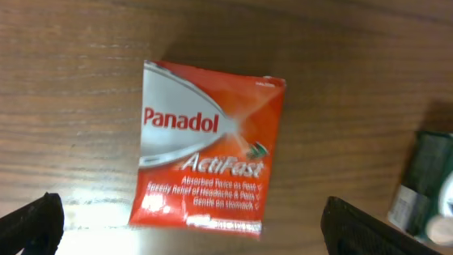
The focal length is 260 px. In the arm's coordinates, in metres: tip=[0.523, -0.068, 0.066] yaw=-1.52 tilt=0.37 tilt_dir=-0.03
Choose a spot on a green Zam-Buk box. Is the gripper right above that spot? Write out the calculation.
Green Zam-Buk box: pixel (421, 211)
Where the gripper would land: (189, 186)
Offset right in the image ~ 0.133 m
Offset up in the image ~ -0.020 m
Image right, in the arm's axes = (cos(yaw), sin(yaw)) = (cos(-1.52), sin(-1.52)) = (0.051, -0.999)
Image up, in the arm's axes = (-sin(yaw), cos(yaw)) = (0.999, 0.051)
Move = offset right * image right + offset up * image up = 0.133 * (0.051, -0.999) + (-0.020) * (0.999, 0.051) = (-0.013, -0.134) m
Goal = tip + move = (0.523, -0.068) + (-0.013, -0.134) = (0.510, -0.202) m
Distance to move = sqrt((-0.013)**2 + (-0.134)**2) = 0.135 m
Lined up (within 0.02 m)? 0.135 >= 0.02, so no
